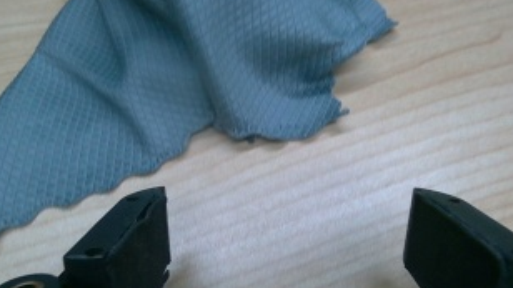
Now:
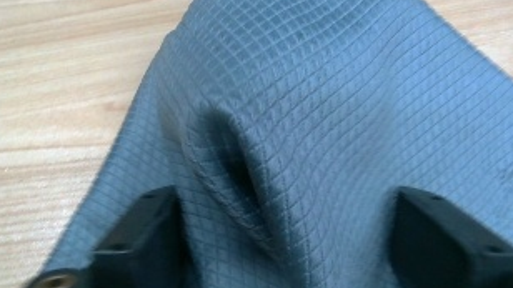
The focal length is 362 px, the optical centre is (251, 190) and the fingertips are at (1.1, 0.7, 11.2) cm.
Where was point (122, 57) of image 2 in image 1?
out of view
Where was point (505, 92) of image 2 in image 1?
out of view
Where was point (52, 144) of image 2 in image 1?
[24, 22]
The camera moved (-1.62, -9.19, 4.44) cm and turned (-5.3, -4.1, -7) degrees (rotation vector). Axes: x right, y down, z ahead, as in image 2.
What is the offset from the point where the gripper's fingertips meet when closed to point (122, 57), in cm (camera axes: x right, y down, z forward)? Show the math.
Match in image 1: out of view, so can't triangulate
Estimated depth ≈ 14.1 cm
Right of the camera = (x - centre x) · depth / focal length = (122 - 251) · 14.1 / 362 = -5.0 cm
Down from the camera = (y - centre y) · depth / focal length = (57 - 190) · 14.1 / 362 = -5.2 cm
From the fingertips = (right, down, depth) - fingertips = (-5.0, -5.2, 14.1) - (1.1, 0.7, 11.2) = (-6.1, -5.9, 2.9) cm
If I closed now, would that point be between the fingertips? no
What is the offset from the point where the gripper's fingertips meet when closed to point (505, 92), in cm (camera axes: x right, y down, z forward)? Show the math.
Match in image 1: out of view, so can't triangulate
Estimated depth ≈ 10.5 cm
Right of the camera = (x - centre x) · depth / focal length = (505 - 251) · 10.5 / 362 = 7.4 cm
Down from the camera = (y - centre y) · depth / focal length = (92 - 190) · 10.5 / 362 = -2.8 cm
From the fingertips = (right, down, depth) - fingertips = (7.4, -2.8, 10.5) - (1.1, 0.7, 11.2) = (6.3, -3.5, -0.7) cm
If I closed now, would that point be between the fingertips? no
